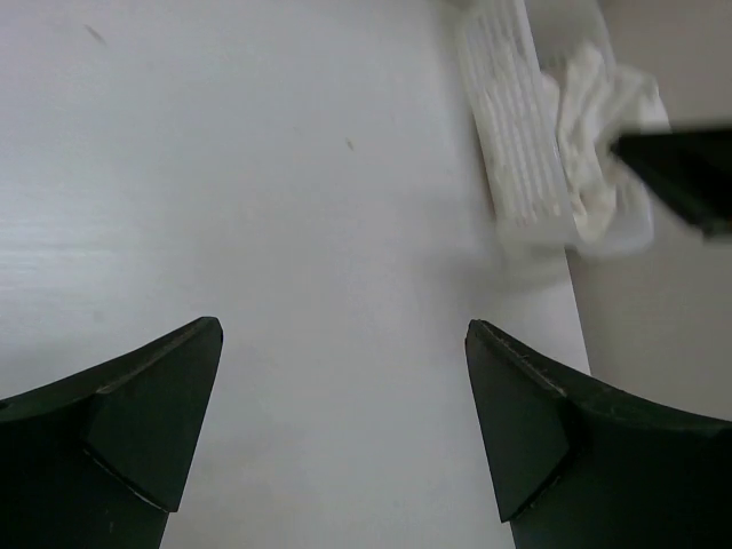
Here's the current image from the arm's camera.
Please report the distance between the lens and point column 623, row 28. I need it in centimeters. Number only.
60

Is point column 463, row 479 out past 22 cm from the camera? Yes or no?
Yes

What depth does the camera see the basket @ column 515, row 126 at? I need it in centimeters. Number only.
48

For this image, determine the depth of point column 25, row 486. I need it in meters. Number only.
0.06

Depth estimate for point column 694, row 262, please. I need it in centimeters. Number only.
56

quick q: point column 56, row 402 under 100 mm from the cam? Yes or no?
Yes

